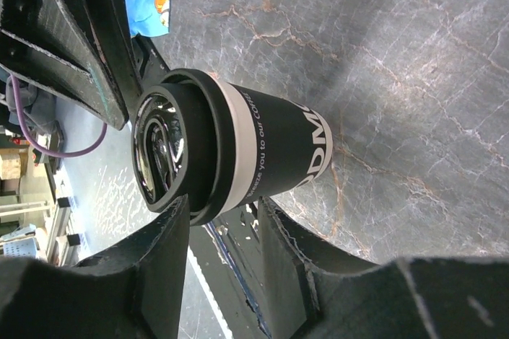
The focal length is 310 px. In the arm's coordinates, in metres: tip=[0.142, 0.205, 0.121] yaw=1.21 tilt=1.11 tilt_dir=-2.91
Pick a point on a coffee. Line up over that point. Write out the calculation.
Coffee: at (276, 162)
Spot straight below the gripper: (226, 201)
Gap right in the picture ≈ 0.001 m
Gap up in the picture ≈ 0.018 m
Picture right, in the arm's axes = (cos(yaw), sin(yaw)) = (cos(1.21), sin(1.21)) = (0.353, 0.936)
Picture up, in the arm's axes = (-sin(yaw), cos(yaw)) = (-0.936, 0.353)
Move = gap right × picture right + gap up × picture up = 0.001 × (0.353, 0.936) + 0.018 × (-0.936, 0.353) = (-0.016, 0.007) m
Goal = tip + move = (0.142, 0.205) + (-0.016, 0.007) = (0.126, 0.212) m
Length of the move = √((-0.016)² + 0.007²) = 0.017 m
Lined up before moving (within 0.02 m)? 0.017 < 0.02, so yes
